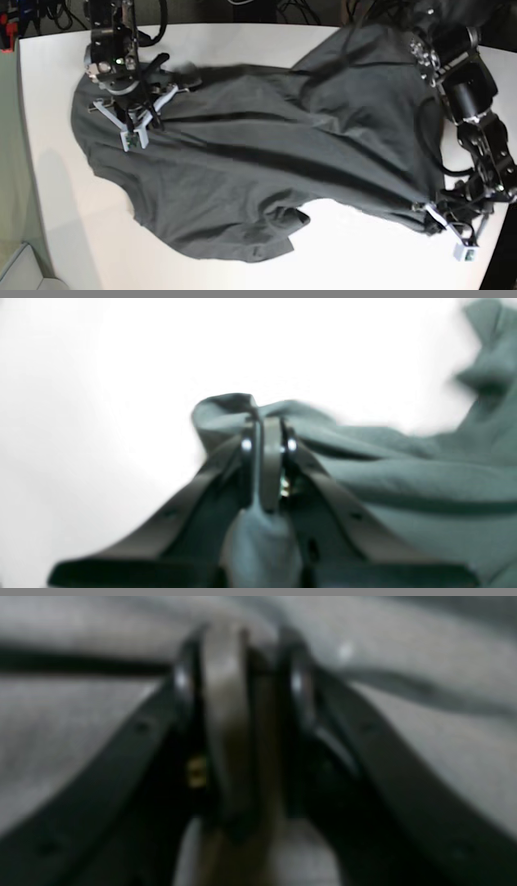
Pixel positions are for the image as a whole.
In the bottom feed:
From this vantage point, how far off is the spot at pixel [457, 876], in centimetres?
5.4 centimetres.

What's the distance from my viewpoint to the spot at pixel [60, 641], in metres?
0.115 metres.

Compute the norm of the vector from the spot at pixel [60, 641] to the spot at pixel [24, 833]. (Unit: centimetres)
6.9 centimetres.

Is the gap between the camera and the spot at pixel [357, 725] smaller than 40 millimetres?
No.

